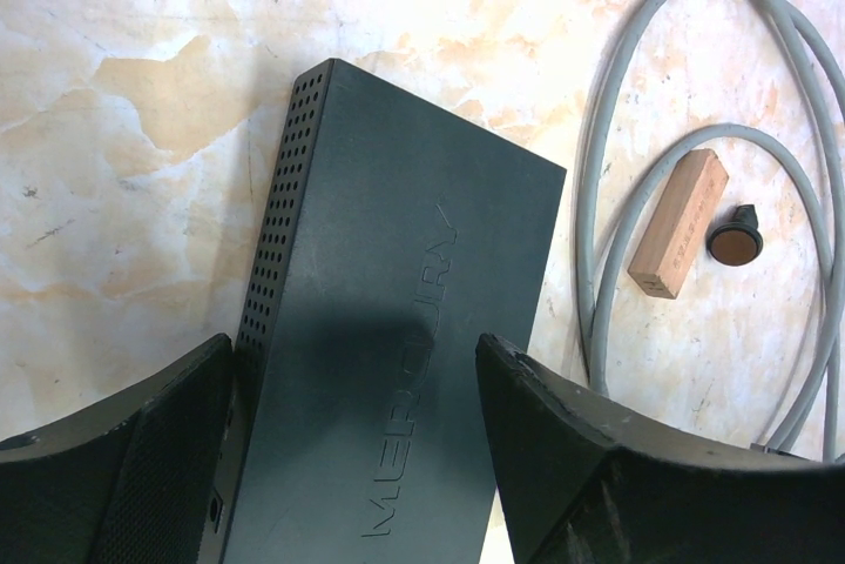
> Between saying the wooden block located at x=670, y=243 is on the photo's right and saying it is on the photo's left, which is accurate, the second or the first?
the first
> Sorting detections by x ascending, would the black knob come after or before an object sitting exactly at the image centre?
after
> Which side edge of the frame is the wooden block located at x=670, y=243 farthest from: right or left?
left
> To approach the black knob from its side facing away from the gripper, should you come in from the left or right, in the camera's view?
right
